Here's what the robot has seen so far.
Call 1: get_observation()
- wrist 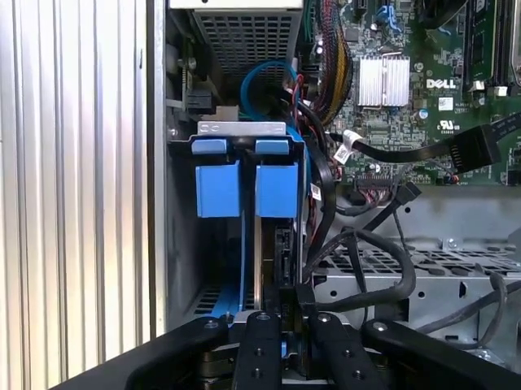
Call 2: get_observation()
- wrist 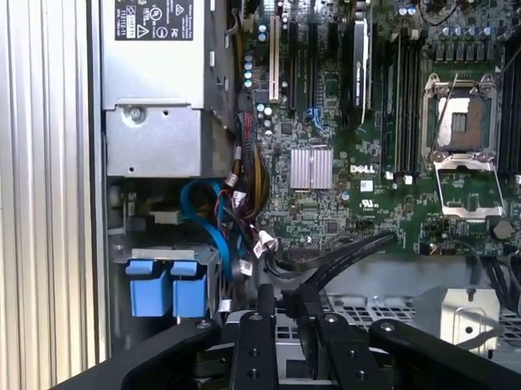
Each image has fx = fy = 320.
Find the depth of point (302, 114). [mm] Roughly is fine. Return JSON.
{"answer_mm": 340}
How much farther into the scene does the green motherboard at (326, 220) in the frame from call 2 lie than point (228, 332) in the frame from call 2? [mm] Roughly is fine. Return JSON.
{"answer_mm": 230}
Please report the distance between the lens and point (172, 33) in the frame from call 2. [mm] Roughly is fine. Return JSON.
{"answer_mm": 199}
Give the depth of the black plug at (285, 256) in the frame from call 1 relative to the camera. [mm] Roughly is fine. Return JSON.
{"answer_mm": 168}
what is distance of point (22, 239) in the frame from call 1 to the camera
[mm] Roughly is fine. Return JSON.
{"answer_mm": 327}
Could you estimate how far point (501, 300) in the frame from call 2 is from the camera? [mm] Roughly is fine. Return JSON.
{"answer_mm": 352}
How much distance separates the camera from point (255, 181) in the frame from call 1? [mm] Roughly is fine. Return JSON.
{"answer_mm": 162}
